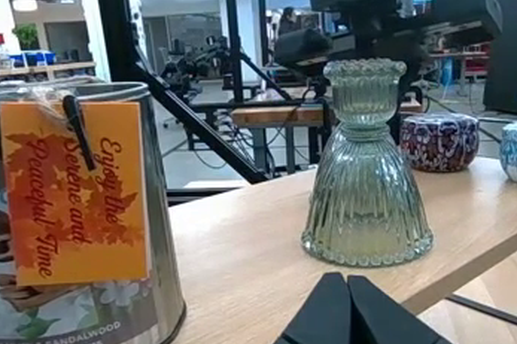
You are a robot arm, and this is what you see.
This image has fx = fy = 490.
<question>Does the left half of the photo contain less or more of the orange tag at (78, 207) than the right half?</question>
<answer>More.</answer>
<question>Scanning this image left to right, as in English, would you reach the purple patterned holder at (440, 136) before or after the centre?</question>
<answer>After.</answer>
